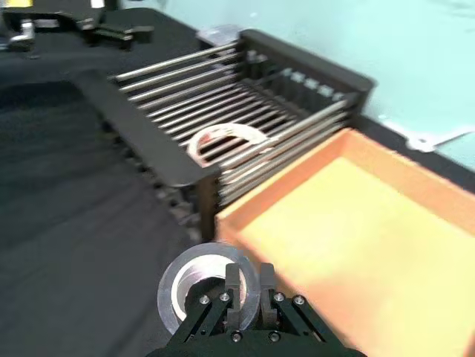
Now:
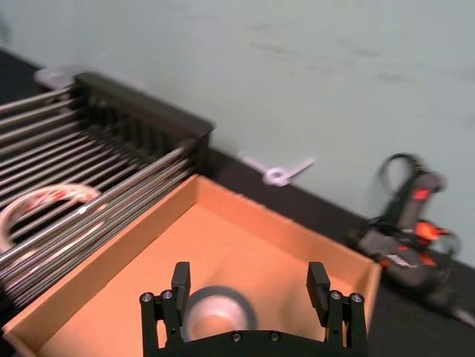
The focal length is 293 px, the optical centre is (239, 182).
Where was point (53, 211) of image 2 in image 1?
[225, 144]
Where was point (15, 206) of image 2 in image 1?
[202, 135]
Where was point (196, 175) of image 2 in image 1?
[349, 129]
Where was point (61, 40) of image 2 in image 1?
[217, 2]
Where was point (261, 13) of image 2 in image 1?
out of view
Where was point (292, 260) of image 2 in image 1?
[437, 220]
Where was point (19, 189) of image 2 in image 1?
[196, 124]
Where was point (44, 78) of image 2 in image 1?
[205, 36]
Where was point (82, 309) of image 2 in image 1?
[255, 221]
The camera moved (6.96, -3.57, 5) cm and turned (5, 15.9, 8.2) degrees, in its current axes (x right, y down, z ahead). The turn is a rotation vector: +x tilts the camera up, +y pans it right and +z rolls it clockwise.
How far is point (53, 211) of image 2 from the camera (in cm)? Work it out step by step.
Same point in image 1: (225, 144)
Lens distortion: small
Without the rotation = (225, 144) rotated by (-5, -15.9, -8.2) degrees = (137, 177)
Disparity in x = 137 − 53 = 84 px
Pixels from centre = 137 − 239 = -102 px
Depth = (focal length × move right − pixels from centre × move ahead) / disparity = (293 × 6.96 − (-102) × 5) / 84 = (2039.28 − (-510)) / 84 = 2549.28 / 84 = 30.3 cm
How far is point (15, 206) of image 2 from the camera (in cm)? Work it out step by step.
Same point in image 1: (202, 135)
Lens distortion: small
Without the rotation = (202, 135) rotated by (-5, -15.9, -8.2) degrees = (110, 171)
Disparity in x = 110 − 15 = 95 px
Pixels from centre = 110 − 239 = -129 px
Depth = (focal length × move right − pixels from centre × move ahead) / disparity = (293 × 6.96 − (-129) × 5) / 95 = (2039.28 − (-645)) / 95 = 2684.28 / 95 = 28.3 cm
